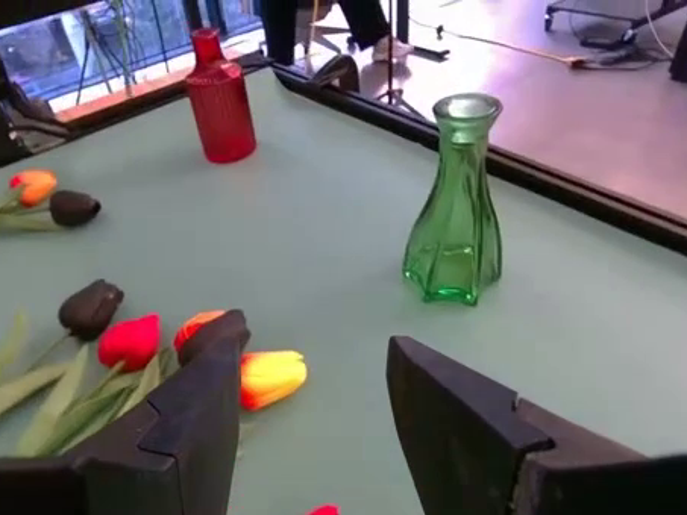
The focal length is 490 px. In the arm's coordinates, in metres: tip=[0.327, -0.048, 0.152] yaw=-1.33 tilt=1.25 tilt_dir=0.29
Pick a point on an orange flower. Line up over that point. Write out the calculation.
Orange flower: pixel (273, 370)
Going straight down, the gripper lands: below the picture
Error right in the picture ≈ -0.035 m
Error up in the picture ≈ 0.109 m
Picture right, in the arm's axes = (cos(yaw), sin(yaw)) = (cos(-1.33), sin(-1.33)) = (0.238, -0.971)
Picture up, in the arm's axes = (-sin(yaw), cos(yaw)) = (0.971, 0.238)
Move = error right × picture right + error up × picture up = -0.035 × (0.238, -0.971) + 0.109 × (0.971, 0.238) = (0.098, 0.060) m
Goal = tip + move = (0.327, -0.048) + (0.098, 0.060) = (0.425, 0.012) m
Length of the move = √(0.098² + 0.060²) = 0.115 m
Already lined up (within 0.02 m)? 0.115 ≥ 0.02, so no
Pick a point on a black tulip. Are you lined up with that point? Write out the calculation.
Black tulip: pixel (88, 309)
Going straight down, the gripper lands: below the picture
Error right in the picture ≈ -0.165 m
Error up in the picture ≈ 0.175 m
Picture right, in the arm's axes = (cos(yaw), sin(yaw)) = (cos(-1.33), sin(-1.33)) = (0.238, -0.971)
Picture up, in the arm's axes = (-sin(yaw), cos(yaw)) = (0.971, 0.238)
Move = error right × picture right + error up × picture up = -0.165 × (0.238, -0.971) + 0.175 × (0.971, 0.238) = (0.131, 0.202) m
Goal = tip + move = (0.327, -0.048) + (0.131, 0.202) = (0.458, 0.154) m
Length of the move = √(0.131² + 0.202²) = 0.241 m
Lined up (within 0.02 m)? 0.241 ≥ 0.02, so no
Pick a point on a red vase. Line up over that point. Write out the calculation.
Red vase: pixel (216, 81)
Going straight down, the gripper lands: below the picture
Error right in the picture ≈ -0.081 m
Error up in the picture ≈ 0.412 m
Picture right, in the arm's axes = (cos(yaw), sin(yaw)) = (cos(-1.33), sin(-1.33)) = (0.238, -0.971)
Picture up, in the arm's axes = (-sin(yaw), cos(yaw)) = (0.971, 0.238)
Move = error right × picture right + error up × picture up = -0.081 × (0.238, -0.971) + 0.412 × (0.971, 0.238) = (0.381, 0.177) m
Goal = tip + move = (0.327, -0.048) + (0.381, 0.177) = (0.708, 0.129) m
Length of the move = √(0.381² + 0.177²) = 0.420 m
Already lined up (within 0.02 m)? 0.420 ≥ 0.02, so no
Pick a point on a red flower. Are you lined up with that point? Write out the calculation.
Red flower: pixel (128, 346)
Going straight down, the gripper lands: below the picture
Error right in the picture ≈ -0.129 m
Error up in the picture ≈ 0.141 m
Picture right, in the arm's axes = (cos(yaw), sin(yaw)) = (cos(-1.33), sin(-1.33)) = (0.238, -0.971)
Picture up, in the arm's axes = (-sin(yaw), cos(yaw)) = (0.971, 0.238)
Move = error right × picture right + error up × picture up = -0.129 × (0.238, -0.971) + 0.141 × (0.971, 0.238) = (0.106, 0.159) m
Goal = tip + move = (0.327, -0.048) + (0.106, 0.159) = (0.433, 0.111) m
Length of the move = √(0.106² + 0.159²) = 0.191 m
Lined up (within 0.02 m)? 0.191 ≥ 0.02, so no
